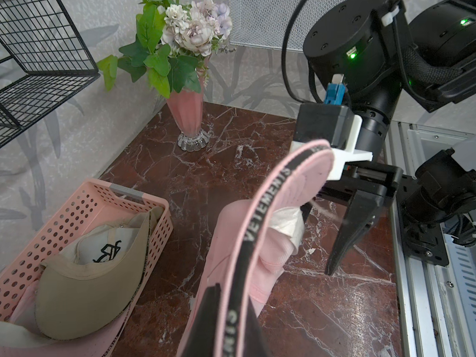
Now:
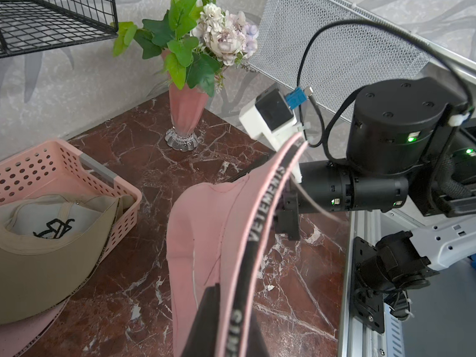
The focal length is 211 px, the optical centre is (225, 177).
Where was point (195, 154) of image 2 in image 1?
[209, 149]
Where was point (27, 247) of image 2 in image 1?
[91, 272]
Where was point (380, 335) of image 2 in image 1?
[444, 267]
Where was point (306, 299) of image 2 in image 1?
[352, 252]
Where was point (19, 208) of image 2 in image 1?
[79, 244]
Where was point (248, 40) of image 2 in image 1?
[221, 21]
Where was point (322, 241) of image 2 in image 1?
hidden
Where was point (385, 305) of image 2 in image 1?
[446, 235]
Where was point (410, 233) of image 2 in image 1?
[451, 150]
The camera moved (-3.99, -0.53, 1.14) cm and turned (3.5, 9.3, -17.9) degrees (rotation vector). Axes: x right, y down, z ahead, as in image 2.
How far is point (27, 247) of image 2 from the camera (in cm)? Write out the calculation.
In image 1: (91, 272)
Lens distortion: small, but non-square pixels can throw off triangulation
Depth ≈ 27.5 cm
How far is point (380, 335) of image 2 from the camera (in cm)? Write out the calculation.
In image 1: (444, 267)
Lens distortion: small, but non-square pixels can throw off triangulation
Depth ≈ 42.0 cm
